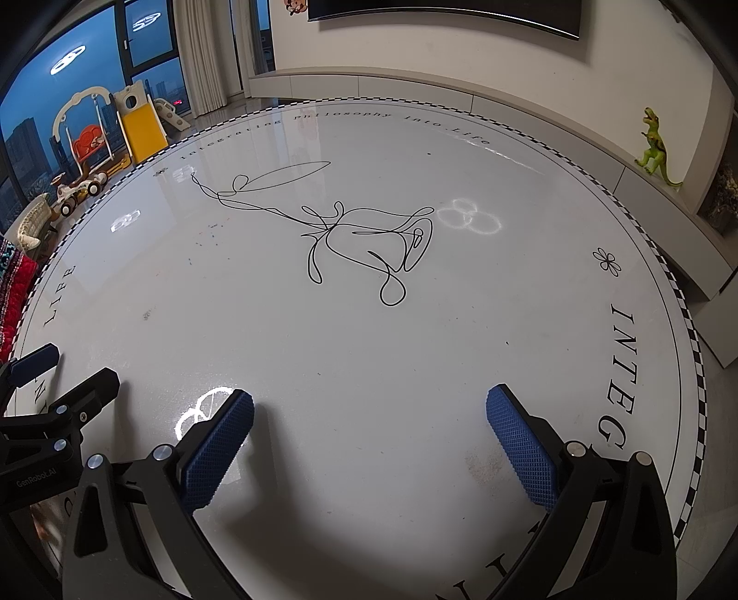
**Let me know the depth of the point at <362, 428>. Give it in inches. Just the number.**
4.2

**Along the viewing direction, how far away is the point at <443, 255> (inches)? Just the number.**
6.4

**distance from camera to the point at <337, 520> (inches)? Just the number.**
3.3

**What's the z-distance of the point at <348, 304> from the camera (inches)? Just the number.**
5.6

